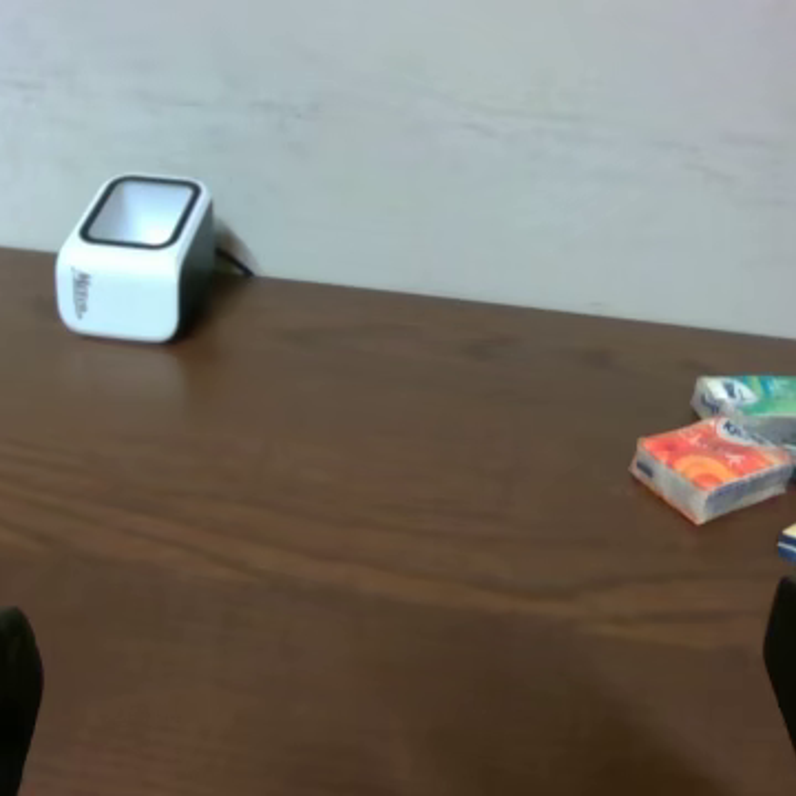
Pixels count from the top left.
To grasp the white barcode scanner, the gripper must open about 11.0 cm.
In this photo, of the white barcode scanner and the orange Kleenex tissue pack, the one closer to the camera is the orange Kleenex tissue pack.
The real-world width of the orange Kleenex tissue pack is close to 7.5 cm.
